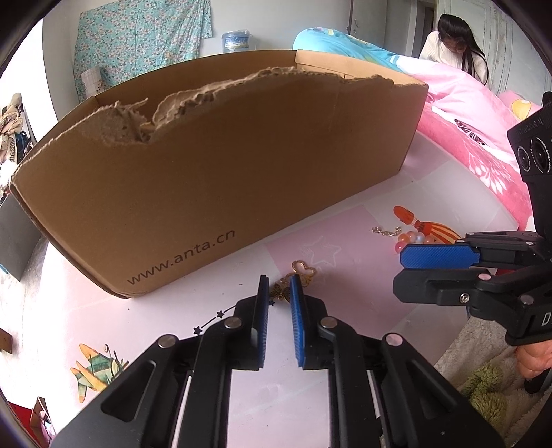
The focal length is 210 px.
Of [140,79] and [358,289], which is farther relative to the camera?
[140,79]

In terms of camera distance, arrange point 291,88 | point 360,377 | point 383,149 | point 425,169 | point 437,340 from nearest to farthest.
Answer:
1. point 360,377
2. point 291,88
3. point 437,340
4. point 383,149
5. point 425,169

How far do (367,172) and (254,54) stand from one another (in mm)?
228

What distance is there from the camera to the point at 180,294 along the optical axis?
12.4cm

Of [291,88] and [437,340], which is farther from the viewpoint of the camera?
[437,340]

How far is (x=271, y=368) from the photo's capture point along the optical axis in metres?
0.098

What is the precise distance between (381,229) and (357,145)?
0.071m

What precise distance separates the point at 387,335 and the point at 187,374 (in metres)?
0.077

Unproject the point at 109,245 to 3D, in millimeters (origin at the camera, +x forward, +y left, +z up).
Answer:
(80, 82, -7)

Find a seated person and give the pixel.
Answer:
(455, 45)

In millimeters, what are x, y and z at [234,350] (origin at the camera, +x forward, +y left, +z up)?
(70, 16, -45)

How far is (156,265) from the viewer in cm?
10.9

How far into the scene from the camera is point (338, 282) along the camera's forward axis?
0.131 m

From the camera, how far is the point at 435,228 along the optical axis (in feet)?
0.530

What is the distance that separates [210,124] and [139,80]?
21.7cm

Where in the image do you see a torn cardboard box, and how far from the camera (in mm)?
(221, 165), 89 mm

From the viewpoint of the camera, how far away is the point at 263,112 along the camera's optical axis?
8.0cm

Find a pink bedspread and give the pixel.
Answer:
(476, 138)

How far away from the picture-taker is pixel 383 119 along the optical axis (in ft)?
0.409

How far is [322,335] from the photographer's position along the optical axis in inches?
2.90
